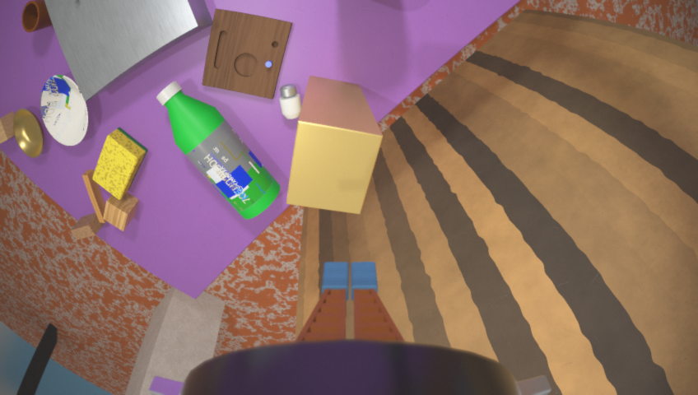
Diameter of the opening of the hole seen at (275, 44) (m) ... 0.008 m
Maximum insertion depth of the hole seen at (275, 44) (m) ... 0.007 m
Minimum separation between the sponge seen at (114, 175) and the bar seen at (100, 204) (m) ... 0.022 m
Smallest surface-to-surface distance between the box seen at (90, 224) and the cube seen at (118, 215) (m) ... 0.046 m
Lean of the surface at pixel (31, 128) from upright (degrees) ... 90 degrees
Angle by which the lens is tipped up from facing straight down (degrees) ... 34 degrees
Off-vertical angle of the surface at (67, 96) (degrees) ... 89 degrees
